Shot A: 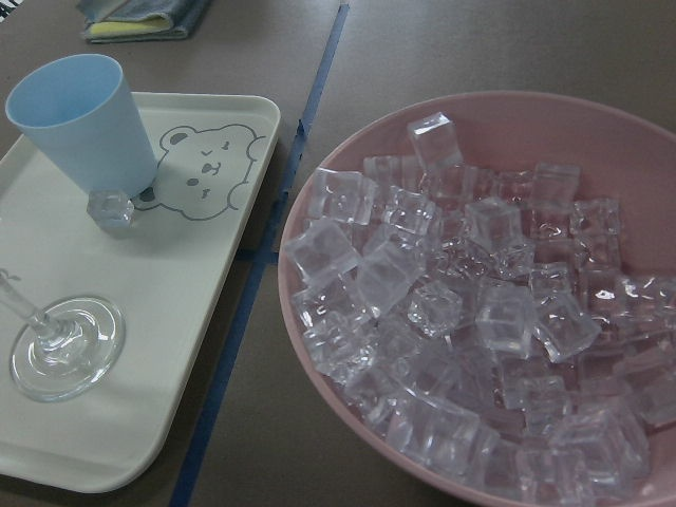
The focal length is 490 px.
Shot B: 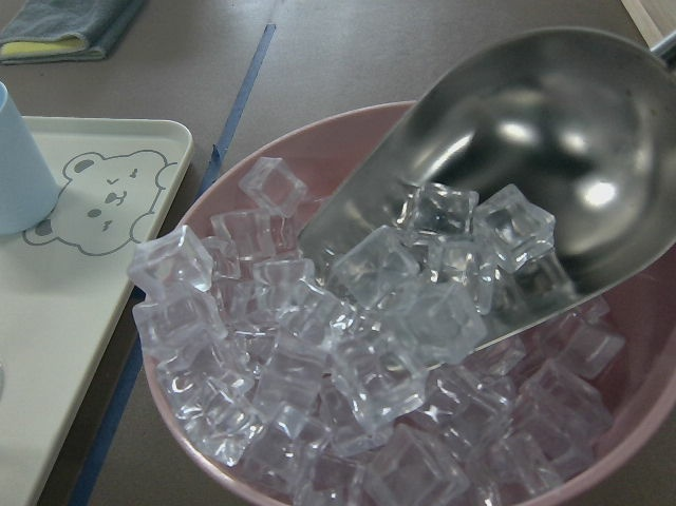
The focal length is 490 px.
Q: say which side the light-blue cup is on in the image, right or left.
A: Left.
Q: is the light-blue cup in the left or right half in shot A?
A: Left.
